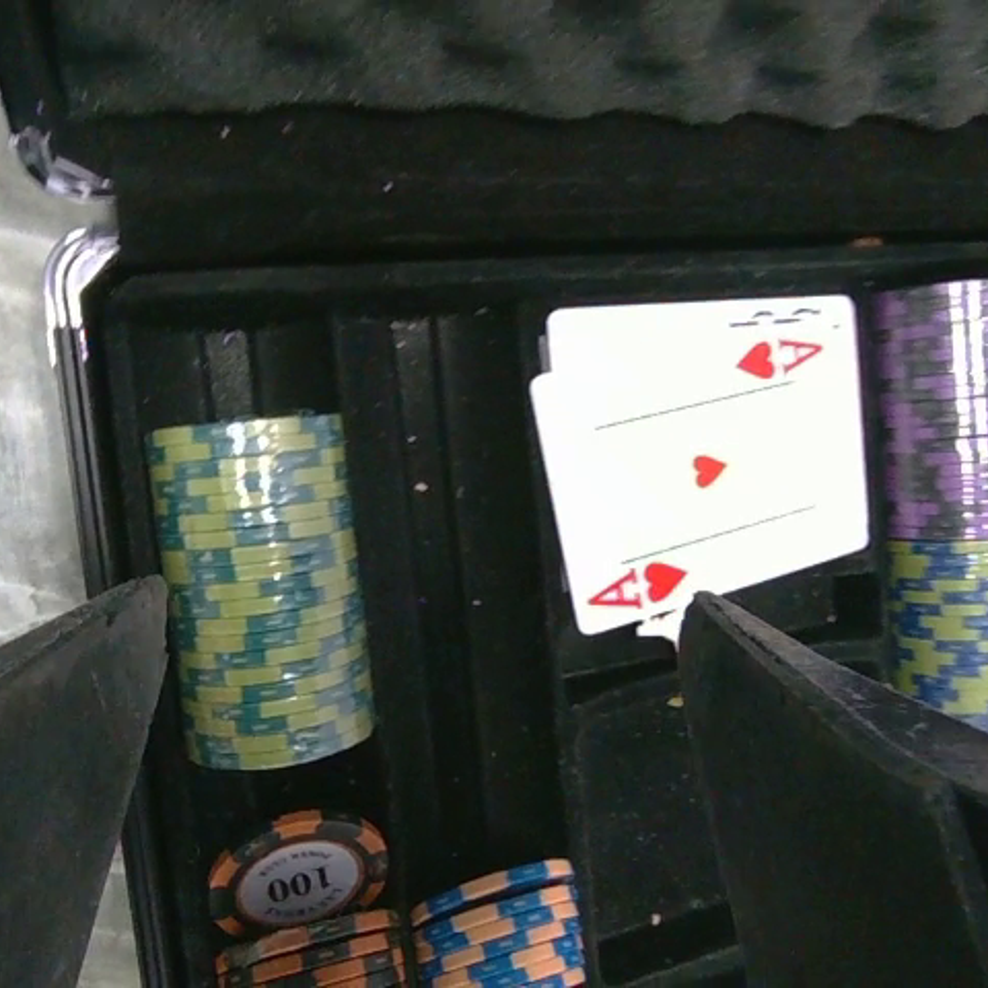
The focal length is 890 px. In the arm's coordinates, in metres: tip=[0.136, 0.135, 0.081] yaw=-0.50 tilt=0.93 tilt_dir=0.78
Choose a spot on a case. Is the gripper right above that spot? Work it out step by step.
Case: at (340, 266)
Going straight down, the gripper lands at: (365, 582)
Gap right in the picture: about -0.007 m
Gap up in the picture: about 0.063 m
Picture right, in the arm's axes = (cos(yaw), sin(yaw)) = (cos(-0.50), sin(-0.50)) = (0.878, -0.479)
Picture up, in the arm's axes = (-sin(yaw), cos(yaw)) = (0.479, 0.878)
Move = gap right * picture right + gap up * picture up = -0.007 * (0.878, -0.479) + 0.063 * (0.479, 0.878) = (0.024, 0.059) m
New position = tip + move = (0.136, 0.135) + (0.024, 0.059) = (0.160, 0.194) m
Distance to move = sqrt(0.024^2 + 0.059^2) = 0.064 m
Lined up (within 0.02 m)? 0.064 >= 0.02, so no
